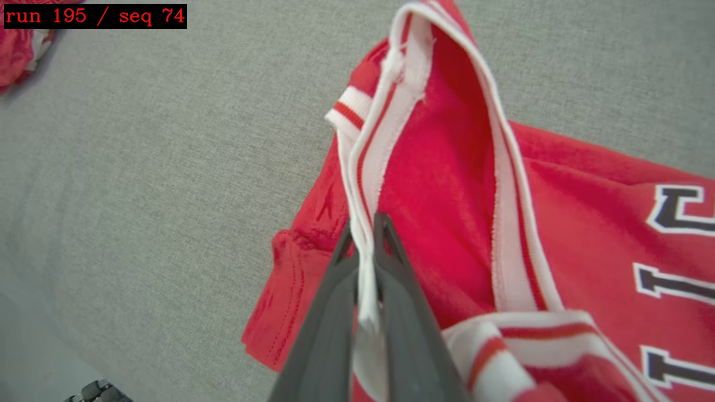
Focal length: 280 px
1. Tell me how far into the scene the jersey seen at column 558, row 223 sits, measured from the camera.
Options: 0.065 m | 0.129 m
0.129 m
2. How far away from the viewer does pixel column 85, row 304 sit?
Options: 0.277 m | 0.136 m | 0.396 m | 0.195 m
0.195 m
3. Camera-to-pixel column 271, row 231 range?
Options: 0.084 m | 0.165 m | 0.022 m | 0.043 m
0.165 m
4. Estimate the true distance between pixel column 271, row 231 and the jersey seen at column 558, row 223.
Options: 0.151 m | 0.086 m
0.151 m
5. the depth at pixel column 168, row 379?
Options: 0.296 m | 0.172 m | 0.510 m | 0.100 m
0.172 m
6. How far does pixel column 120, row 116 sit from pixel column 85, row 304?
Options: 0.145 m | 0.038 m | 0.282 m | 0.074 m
0.145 m
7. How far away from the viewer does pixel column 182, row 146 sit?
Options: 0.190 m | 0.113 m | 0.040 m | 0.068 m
0.190 m
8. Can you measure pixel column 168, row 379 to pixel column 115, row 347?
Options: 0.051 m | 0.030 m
0.051 m
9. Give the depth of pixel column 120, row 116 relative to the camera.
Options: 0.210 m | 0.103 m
0.210 m
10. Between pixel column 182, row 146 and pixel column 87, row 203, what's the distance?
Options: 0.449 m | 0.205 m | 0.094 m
0.094 m
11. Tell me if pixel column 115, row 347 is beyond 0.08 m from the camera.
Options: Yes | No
Yes
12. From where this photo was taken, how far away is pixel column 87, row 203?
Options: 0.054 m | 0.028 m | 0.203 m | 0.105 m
0.203 m
